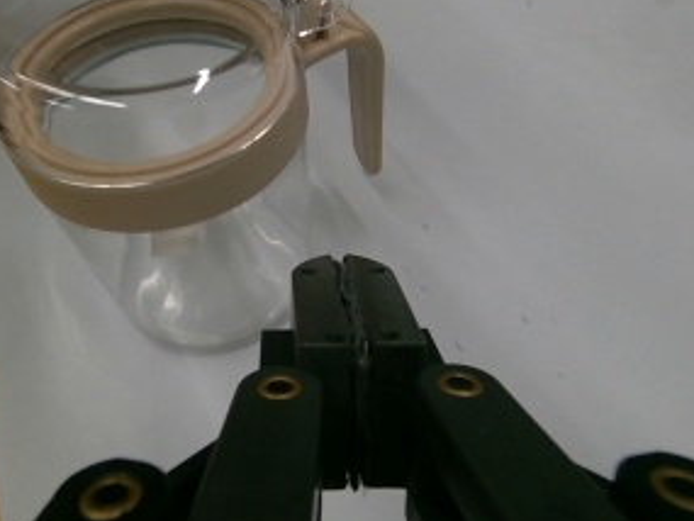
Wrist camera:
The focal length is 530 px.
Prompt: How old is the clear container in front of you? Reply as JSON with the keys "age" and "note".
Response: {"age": null, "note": "The container's age can't be told from the photo."}

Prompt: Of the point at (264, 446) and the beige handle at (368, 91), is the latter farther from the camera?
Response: yes

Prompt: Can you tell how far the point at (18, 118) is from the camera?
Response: 11.9 cm

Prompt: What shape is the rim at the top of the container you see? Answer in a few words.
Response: A round ring.

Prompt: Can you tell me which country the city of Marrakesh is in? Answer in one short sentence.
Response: Marrakesh is in Morocco.

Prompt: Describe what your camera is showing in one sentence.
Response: A clear container with a beige rim and handle stands on a pale surface, with the black jaws of your gripper closed together in front of it.

